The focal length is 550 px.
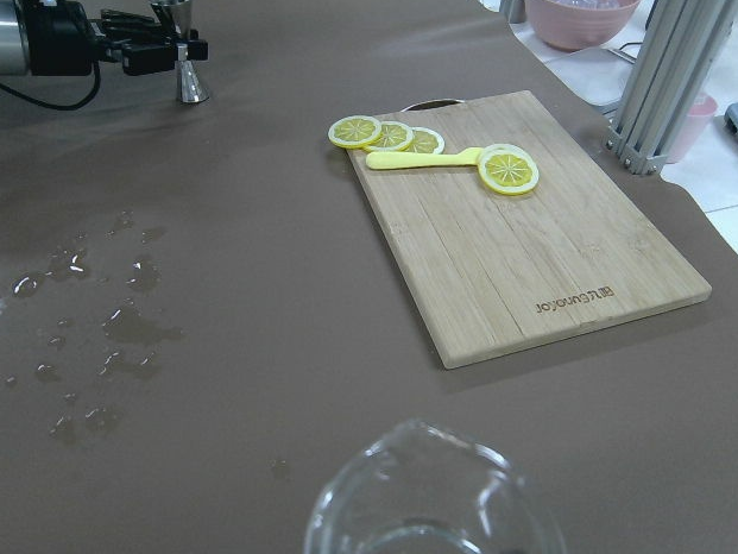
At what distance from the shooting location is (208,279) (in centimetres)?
48.3

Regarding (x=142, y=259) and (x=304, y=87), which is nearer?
(x=142, y=259)

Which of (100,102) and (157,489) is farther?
(100,102)

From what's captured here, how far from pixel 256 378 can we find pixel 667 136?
456 millimetres

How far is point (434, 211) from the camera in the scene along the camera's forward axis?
0.517m

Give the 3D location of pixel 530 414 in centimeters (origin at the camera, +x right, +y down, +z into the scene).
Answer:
(11.7, 10.0, 39.9)

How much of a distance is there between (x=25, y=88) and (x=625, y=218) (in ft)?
2.370

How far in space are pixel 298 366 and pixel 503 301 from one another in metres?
0.172

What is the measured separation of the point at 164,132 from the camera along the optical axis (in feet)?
2.072

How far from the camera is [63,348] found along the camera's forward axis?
43.4cm

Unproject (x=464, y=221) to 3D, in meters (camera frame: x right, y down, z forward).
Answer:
(0.088, -0.051, 0.509)

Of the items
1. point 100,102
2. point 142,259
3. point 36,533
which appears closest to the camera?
point 36,533

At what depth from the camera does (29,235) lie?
0.518 meters

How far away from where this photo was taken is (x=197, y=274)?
0.487m

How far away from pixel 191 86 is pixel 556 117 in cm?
43.7

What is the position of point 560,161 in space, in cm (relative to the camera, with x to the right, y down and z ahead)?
(19.8, -12.0, 56.9)

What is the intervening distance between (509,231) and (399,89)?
290 millimetres

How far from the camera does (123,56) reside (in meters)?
0.570

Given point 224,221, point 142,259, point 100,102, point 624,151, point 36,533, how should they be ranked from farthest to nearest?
point 100,102
point 624,151
point 224,221
point 142,259
point 36,533

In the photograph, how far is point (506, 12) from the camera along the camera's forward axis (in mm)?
1044

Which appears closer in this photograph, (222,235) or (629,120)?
(222,235)

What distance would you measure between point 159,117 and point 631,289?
1.784 feet

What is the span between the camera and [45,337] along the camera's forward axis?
1.450ft
